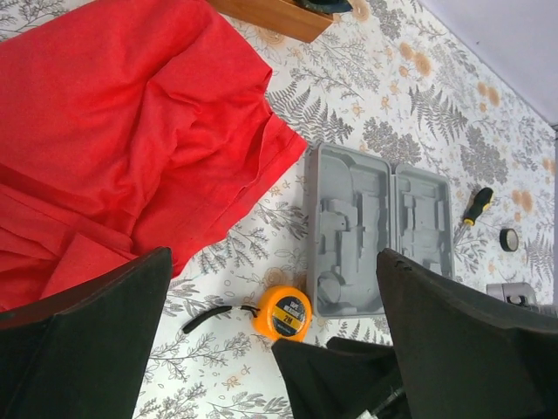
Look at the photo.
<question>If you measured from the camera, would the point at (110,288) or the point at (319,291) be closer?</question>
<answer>The point at (110,288)</answer>
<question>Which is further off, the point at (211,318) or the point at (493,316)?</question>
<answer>The point at (211,318)</answer>
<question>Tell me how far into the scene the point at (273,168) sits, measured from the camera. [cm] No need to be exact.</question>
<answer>Roughly 38 centimetres</answer>
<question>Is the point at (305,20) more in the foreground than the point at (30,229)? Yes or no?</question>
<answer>No</answer>
